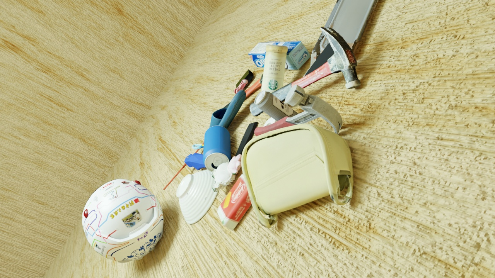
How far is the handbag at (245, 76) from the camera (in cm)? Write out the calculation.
Opposite edges: (250, 71), (236, 88)
Actual size parallel to the image plane ≈ 8.1 cm
Size in pixels = sqrt((250 - 236)^2 + (88 - 71)^2) = 22 px
Focal length ≈ 350 px
Depth = focal length * actual size / size in pixels = 350 * 8.1 / 22 = 128.9 cm
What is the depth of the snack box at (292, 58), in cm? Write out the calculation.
Opposite edges: (249, 55), (309, 53)
Actual size parallel to the image plane ≈ 17.3 cm
Size in pixels = sqrt((309 - 249)^2 + (55 - 53)^2) = 60 px
Depth = focal length * actual size / size in pixels = 350 * 17.3 / 60 = 100.9 cm
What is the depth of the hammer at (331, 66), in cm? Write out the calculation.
Opposite edges: (250, 111), (359, 80)
Actual size parallel to the image plane ≈ 26.2 cm
Size in pixels = sqrt((359 - 250)^2 + (111 - 80)^2) = 113 px
Depth = focal length * actual size / size in pixels = 350 * 26.2 / 113 = 81.2 cm
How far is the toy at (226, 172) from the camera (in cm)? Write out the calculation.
Opposite edges: (241, 154), (213, 190)
Actual size parallel to the image plane ≈ 12.0 cm
Size in pixels = sqrt((241 - 213)^2 + (190 - 154)^2) = 46 px
Depth = focal length * actual size / size in pixels = 350 * 12.0 / 46 = 91.3 cm
